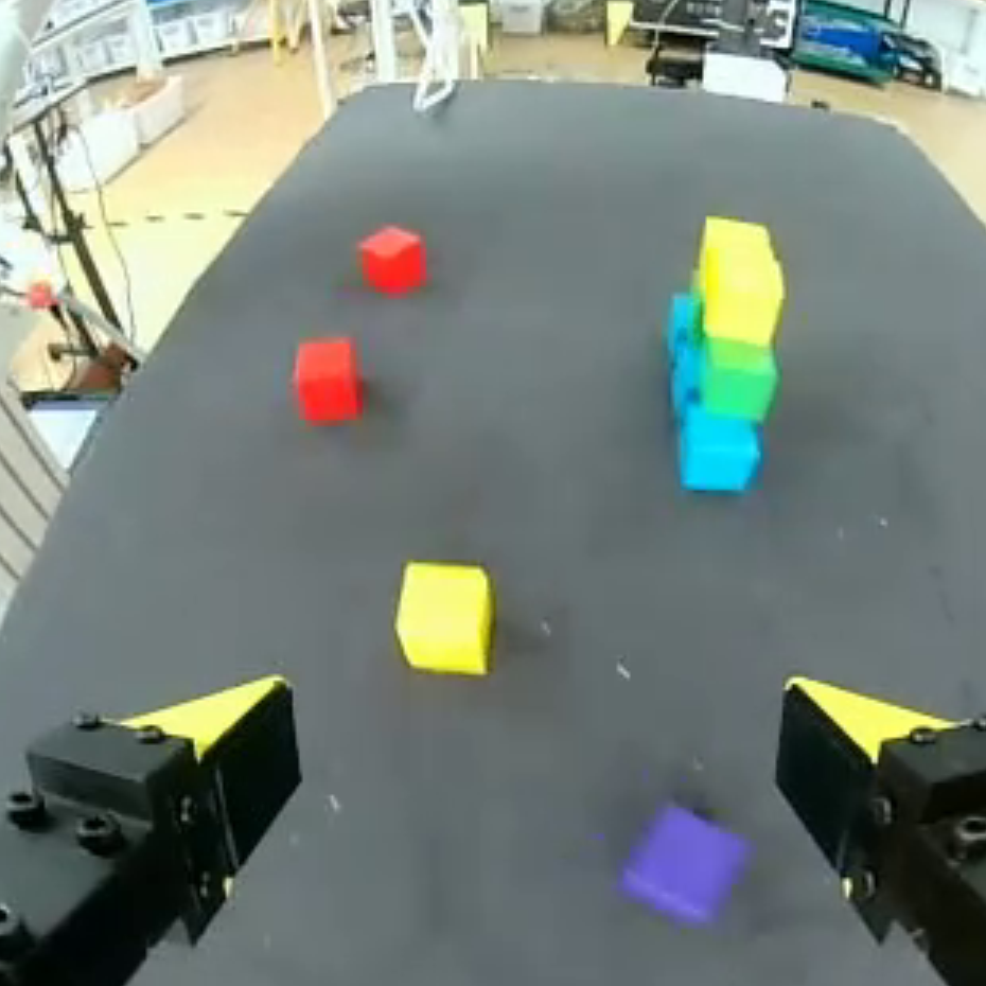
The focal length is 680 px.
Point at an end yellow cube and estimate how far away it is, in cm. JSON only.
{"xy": [446, 602], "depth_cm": 24.3}
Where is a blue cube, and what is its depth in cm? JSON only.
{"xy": [720, 446], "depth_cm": 30.0}
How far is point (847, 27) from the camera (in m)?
3.026
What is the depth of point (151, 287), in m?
1.671
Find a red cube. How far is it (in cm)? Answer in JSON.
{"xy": [326, 367], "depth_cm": 32.9}
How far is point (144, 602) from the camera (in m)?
0.267
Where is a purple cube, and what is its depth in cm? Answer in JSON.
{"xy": [685, 866], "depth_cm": 17.9}
